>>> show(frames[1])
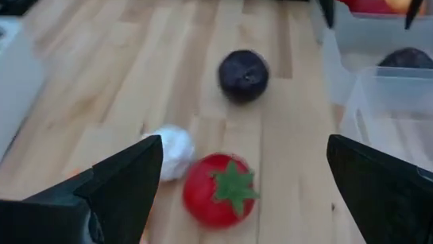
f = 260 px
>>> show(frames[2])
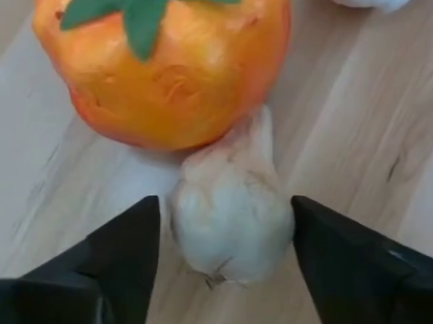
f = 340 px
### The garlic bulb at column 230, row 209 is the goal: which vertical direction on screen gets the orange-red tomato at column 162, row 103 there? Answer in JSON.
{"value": "down"}

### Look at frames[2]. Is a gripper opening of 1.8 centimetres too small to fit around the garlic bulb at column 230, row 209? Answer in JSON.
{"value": true}

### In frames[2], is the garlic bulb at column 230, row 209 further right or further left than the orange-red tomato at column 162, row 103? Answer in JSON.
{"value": "right"}

